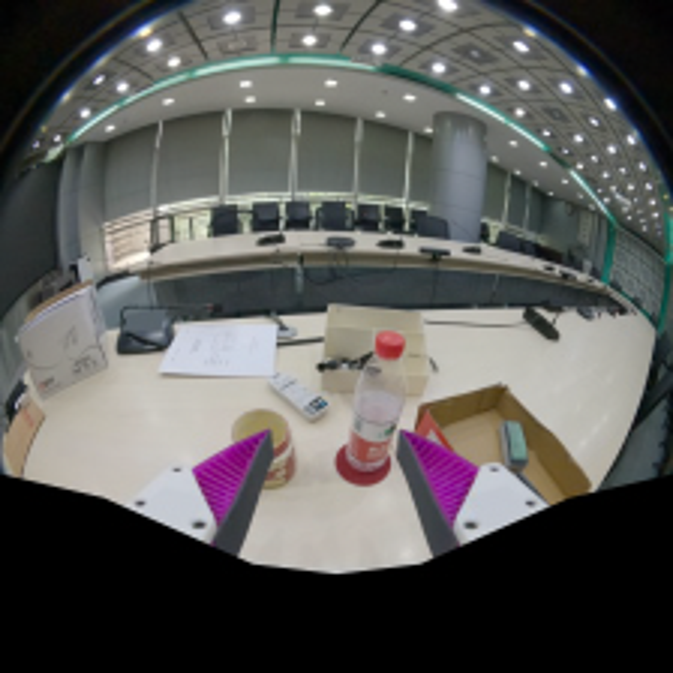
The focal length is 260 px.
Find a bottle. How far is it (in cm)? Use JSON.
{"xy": [383, 386], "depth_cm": 26.9}
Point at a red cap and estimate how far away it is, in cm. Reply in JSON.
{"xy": [389, 344], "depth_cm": 25.5}
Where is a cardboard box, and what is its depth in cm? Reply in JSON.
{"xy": [467, 425], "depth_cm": 45.3}
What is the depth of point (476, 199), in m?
3.42
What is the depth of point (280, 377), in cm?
52.2
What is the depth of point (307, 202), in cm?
439.2
